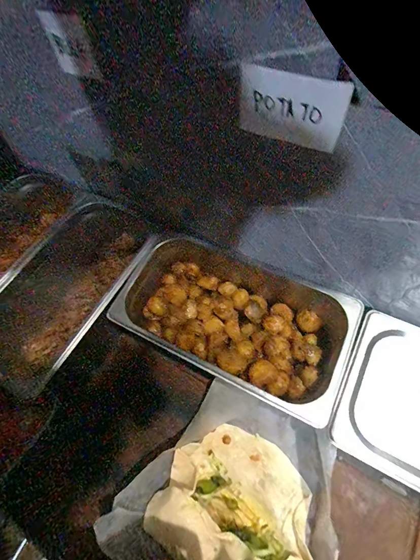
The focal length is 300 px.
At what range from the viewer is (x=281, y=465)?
16.12 inches

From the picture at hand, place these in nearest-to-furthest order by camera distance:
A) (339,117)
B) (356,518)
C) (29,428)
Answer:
(339,117), (356,518), (29,428)

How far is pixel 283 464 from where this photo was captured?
409mm

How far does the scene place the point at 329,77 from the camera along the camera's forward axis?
212 mm

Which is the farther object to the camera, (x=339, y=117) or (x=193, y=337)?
(x=193, y=337)

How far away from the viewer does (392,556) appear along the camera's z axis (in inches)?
14.09

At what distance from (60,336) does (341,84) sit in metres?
0.55

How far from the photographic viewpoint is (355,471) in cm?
40.8

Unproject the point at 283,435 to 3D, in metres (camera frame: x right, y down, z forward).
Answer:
(0.106, 0.224, 0.427)

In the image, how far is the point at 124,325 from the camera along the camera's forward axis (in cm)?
43.8

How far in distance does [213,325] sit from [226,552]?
26.7 centimetres

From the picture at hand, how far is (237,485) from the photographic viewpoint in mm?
398

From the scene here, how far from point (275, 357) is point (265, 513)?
0.19m

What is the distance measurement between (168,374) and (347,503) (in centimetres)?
30.1

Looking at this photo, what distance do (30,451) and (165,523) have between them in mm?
218

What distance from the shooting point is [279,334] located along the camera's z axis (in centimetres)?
45.7

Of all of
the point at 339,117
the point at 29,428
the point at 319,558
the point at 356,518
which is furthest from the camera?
the point at 29,428

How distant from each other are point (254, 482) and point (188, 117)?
47.4 centimetres

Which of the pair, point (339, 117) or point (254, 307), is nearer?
point (339, 117)

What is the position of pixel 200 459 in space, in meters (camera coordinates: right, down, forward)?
(-0.014, 0.255, 0.420)

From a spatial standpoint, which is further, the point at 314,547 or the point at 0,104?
the point at 314,547

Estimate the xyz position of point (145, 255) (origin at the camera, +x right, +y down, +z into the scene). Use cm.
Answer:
(-10.1, -3.9, 46.9)

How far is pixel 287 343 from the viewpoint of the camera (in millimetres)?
438
